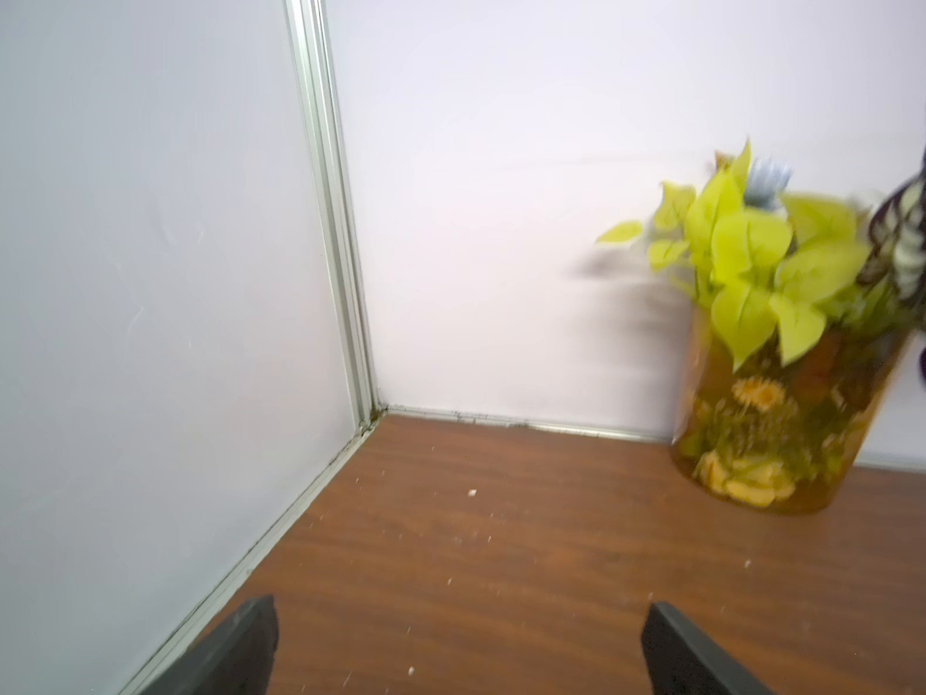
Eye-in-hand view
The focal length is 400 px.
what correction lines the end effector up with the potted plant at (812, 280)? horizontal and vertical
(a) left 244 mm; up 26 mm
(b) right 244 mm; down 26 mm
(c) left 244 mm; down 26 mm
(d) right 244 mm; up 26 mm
d
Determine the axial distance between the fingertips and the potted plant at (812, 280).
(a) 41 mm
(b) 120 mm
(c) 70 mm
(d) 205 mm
d
